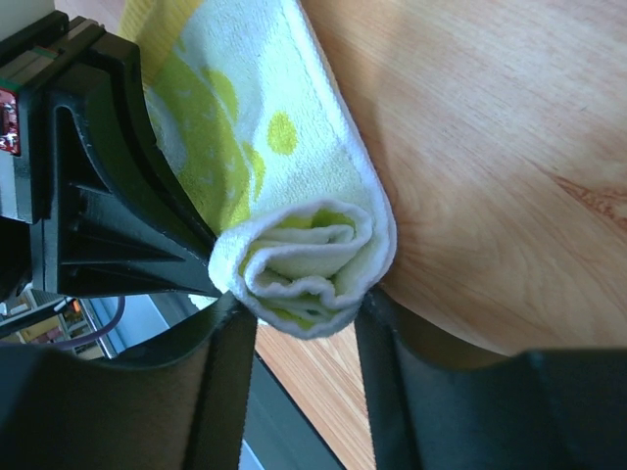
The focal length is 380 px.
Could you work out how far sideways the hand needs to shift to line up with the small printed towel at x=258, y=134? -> From here, 1.8 cm to the left.
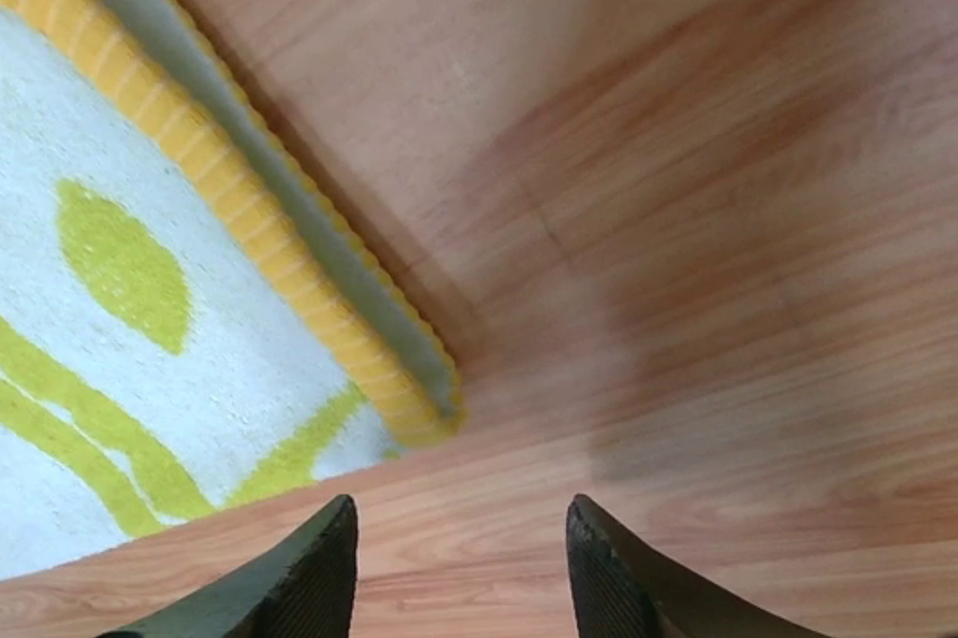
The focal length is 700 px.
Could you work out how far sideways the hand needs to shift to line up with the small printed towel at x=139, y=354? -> From here, 8.0 cm to the left.
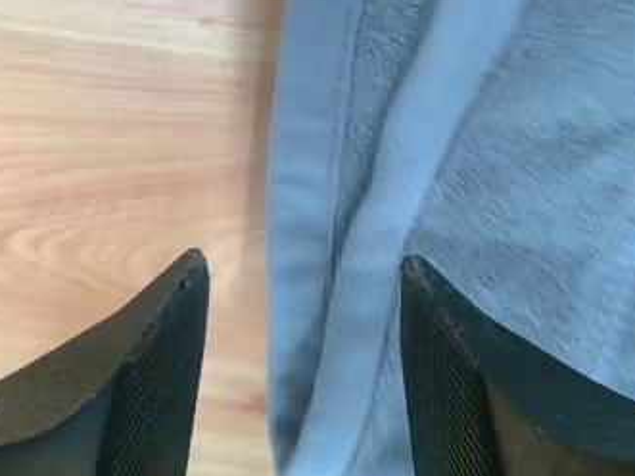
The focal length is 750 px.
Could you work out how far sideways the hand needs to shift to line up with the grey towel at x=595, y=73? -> From here, 6.5 cm to the right.
